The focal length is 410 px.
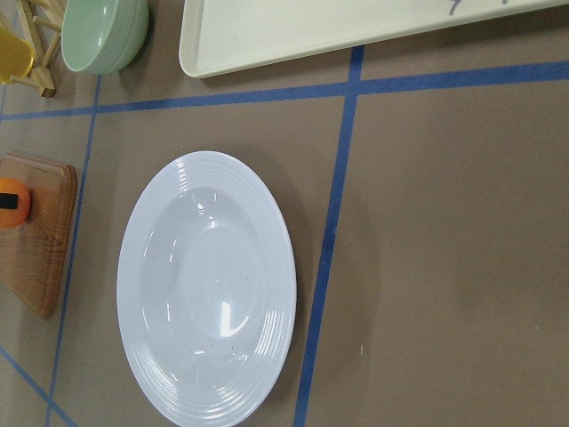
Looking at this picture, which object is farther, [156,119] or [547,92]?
[156,119]

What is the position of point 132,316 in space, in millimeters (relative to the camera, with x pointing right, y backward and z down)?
(-144, -388, 99)

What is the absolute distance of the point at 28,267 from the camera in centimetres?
61.0

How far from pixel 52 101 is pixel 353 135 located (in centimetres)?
55.9

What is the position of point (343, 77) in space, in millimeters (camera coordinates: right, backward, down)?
(43, -300, -98)

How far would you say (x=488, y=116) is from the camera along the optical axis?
23.5cm

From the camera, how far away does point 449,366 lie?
23.6 cm

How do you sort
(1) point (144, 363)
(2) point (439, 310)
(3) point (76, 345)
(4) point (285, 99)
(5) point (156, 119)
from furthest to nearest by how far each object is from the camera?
(3) point (76, 345) > (5) point (156, 119) > (1) point (144, 363) > (4) point (285, 99) > (2) point (439, 310)

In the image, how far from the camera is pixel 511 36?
9.07 inches

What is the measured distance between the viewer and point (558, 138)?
0.212 metres

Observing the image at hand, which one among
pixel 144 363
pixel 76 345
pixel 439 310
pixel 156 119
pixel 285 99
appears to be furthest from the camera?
pixel 76 345

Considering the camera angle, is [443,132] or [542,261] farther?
[443,132]

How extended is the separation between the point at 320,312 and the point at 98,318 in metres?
0.328

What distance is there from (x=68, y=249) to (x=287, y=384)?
1.321ft

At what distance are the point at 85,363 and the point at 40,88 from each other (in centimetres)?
42.0

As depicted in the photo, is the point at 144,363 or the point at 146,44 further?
the point at 146,44

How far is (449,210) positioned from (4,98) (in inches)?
34.83

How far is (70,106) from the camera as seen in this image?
601mm

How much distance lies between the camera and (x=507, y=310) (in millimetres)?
220

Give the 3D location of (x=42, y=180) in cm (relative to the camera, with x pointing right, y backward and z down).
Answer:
(-36.0, -60.8, -4.7)

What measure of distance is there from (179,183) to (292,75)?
0.135 metres

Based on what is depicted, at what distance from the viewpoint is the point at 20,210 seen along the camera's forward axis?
622 millimetres

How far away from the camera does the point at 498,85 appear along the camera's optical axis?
0.233 m
